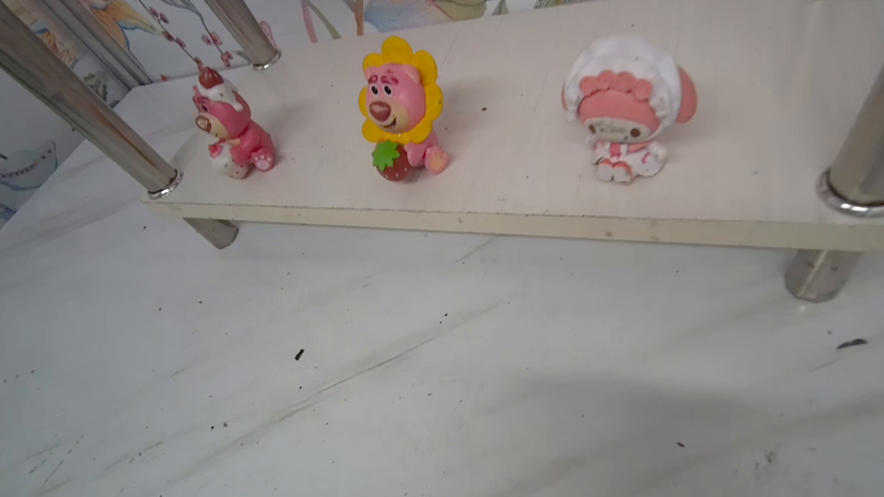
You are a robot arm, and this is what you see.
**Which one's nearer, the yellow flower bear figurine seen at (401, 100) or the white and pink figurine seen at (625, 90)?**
white and pink figurine

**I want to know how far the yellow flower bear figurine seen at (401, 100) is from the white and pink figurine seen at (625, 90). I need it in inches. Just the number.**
4.7

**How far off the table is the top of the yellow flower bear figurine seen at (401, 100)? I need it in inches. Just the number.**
4.8

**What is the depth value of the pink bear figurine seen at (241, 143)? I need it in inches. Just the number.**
11.7

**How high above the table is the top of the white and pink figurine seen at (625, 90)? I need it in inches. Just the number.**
4.9

